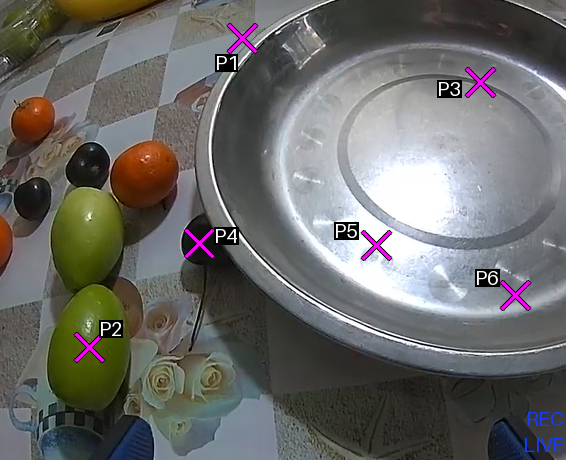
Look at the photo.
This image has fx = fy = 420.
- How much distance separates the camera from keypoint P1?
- 277 mm
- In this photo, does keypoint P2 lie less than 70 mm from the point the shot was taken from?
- No
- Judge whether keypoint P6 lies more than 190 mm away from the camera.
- No
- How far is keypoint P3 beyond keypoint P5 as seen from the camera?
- 36 mm
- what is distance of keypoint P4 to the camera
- 178 mm
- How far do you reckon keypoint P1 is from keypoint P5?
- 192 mm
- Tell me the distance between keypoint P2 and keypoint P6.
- 177 mm
